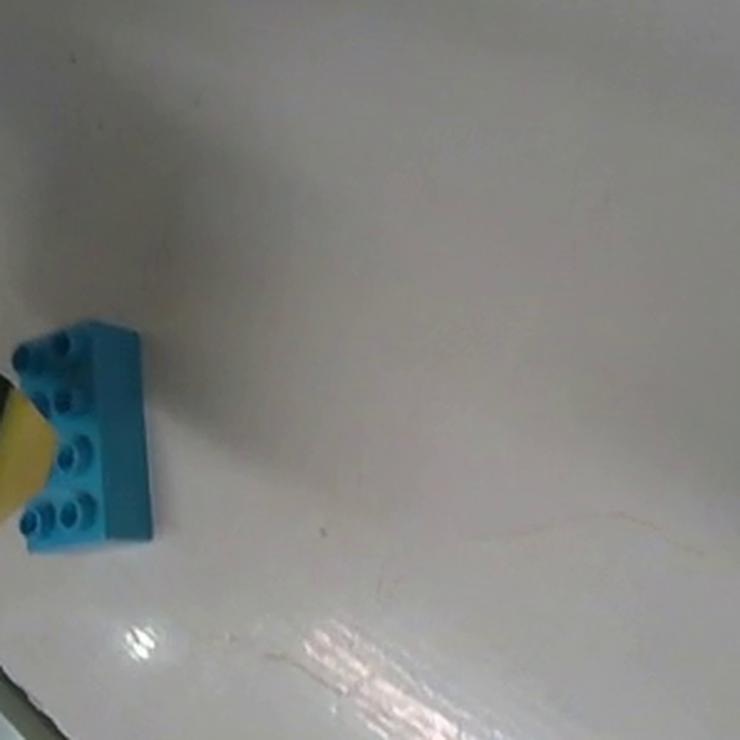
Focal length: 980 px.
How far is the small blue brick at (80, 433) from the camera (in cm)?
27.4
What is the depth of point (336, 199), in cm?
26.0
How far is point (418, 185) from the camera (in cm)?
24.8
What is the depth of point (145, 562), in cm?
28.4
